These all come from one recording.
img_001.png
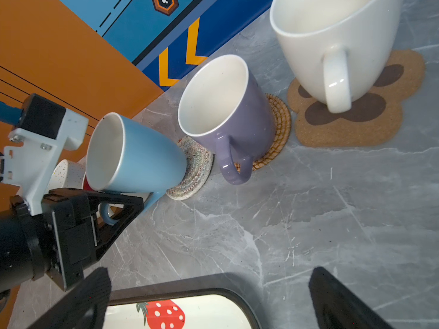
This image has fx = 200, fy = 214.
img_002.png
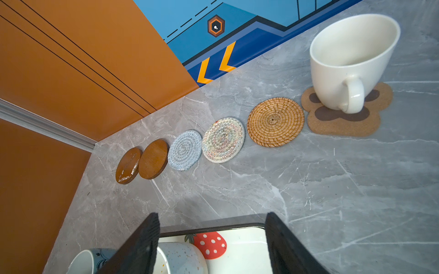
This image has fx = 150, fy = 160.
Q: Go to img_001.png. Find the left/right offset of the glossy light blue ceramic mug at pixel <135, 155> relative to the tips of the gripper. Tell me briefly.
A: Around 8cm left.
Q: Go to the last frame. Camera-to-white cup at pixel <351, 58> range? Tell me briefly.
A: It's about 23cm away.
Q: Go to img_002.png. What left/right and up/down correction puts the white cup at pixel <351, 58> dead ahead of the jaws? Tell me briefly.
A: It needs 21cm right and 8cm up.
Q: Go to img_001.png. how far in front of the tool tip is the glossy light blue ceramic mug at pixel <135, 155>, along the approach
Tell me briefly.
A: About 13cm, forward only.
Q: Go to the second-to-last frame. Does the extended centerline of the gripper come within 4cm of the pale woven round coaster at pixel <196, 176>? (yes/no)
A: No
